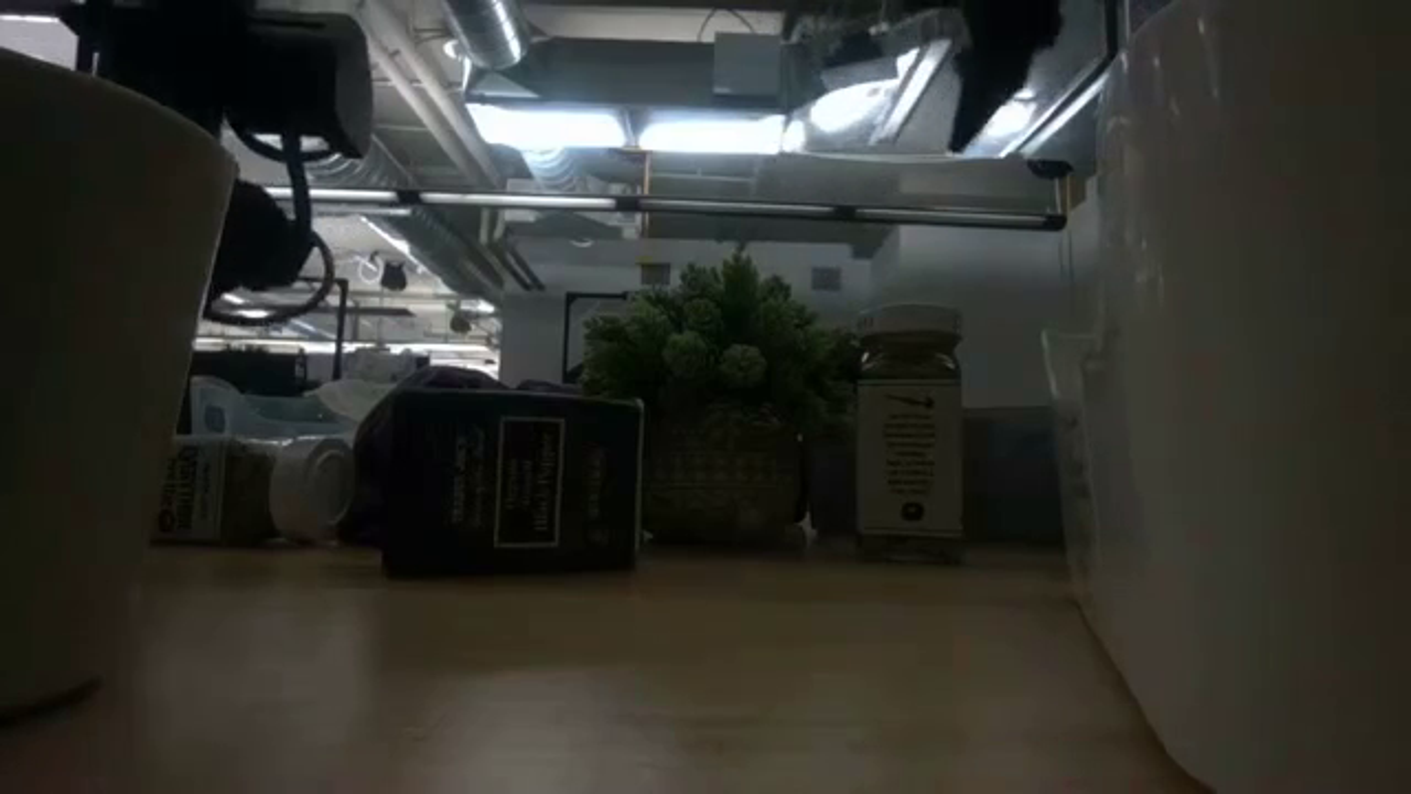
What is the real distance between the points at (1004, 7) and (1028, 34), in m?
0.025
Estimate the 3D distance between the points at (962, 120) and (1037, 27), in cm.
6.6
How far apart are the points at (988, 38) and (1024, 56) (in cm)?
2.6
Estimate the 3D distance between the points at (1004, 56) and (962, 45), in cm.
10.4
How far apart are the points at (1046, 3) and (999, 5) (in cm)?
2.7
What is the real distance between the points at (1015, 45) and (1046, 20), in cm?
2.5
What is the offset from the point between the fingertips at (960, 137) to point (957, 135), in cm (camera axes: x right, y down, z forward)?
0.6, -0.9, 2.2
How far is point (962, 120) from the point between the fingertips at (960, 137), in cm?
2.9
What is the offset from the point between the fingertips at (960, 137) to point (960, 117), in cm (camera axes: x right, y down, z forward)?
-1.0, -0.3, -2.7
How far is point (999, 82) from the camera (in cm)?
47.0
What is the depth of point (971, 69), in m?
0.473
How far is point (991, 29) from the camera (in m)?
0.465
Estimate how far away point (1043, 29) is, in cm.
44.8
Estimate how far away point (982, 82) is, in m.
0.474
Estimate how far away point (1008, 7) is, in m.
0.445
